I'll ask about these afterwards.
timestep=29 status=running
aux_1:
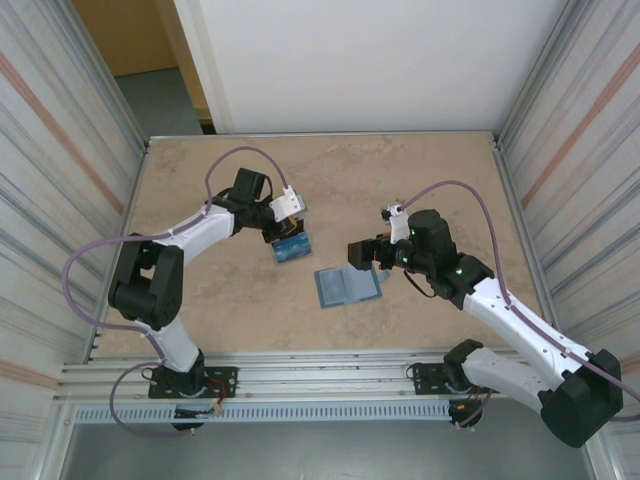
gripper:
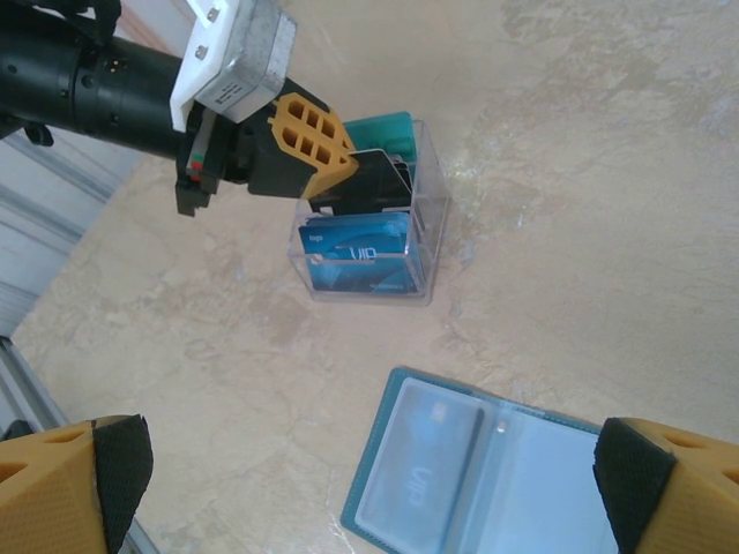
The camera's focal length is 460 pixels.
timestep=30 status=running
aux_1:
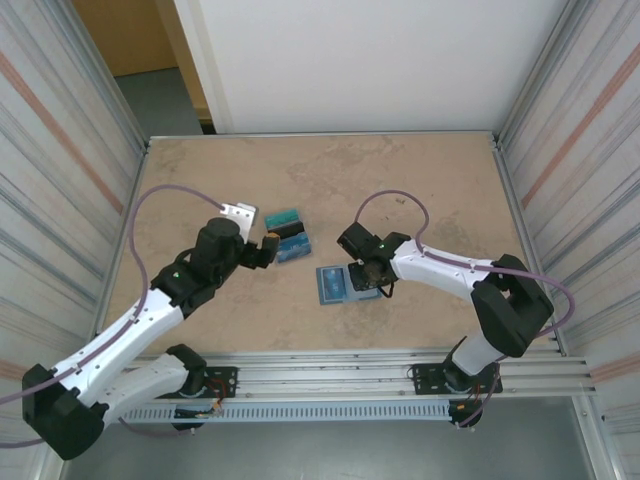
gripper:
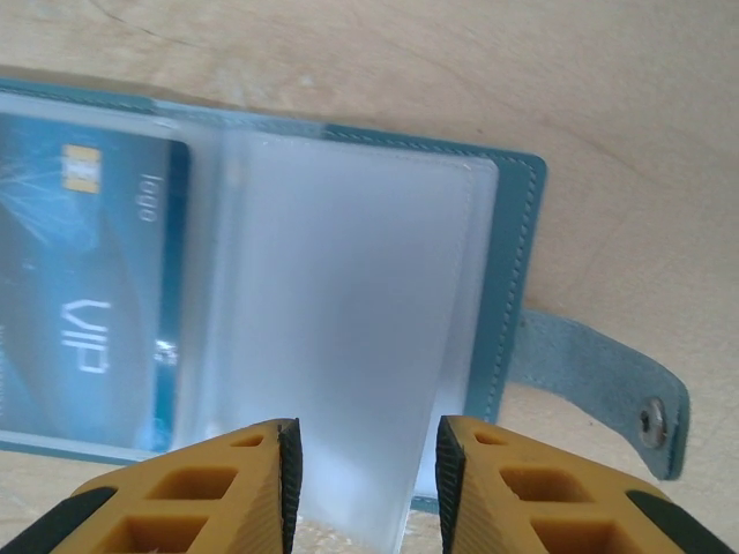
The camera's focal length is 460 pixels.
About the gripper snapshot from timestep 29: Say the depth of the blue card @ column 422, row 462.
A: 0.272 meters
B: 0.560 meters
A
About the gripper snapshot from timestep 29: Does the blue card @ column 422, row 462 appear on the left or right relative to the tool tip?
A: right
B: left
A
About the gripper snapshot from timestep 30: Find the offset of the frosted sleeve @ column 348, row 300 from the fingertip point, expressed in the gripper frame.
0.006 meters left, 0.011 meters up, 0.038 meters forward
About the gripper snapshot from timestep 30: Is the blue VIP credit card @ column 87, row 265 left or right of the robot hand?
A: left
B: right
A
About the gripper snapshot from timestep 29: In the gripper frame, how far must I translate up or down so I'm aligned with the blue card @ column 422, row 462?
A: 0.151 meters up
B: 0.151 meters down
B
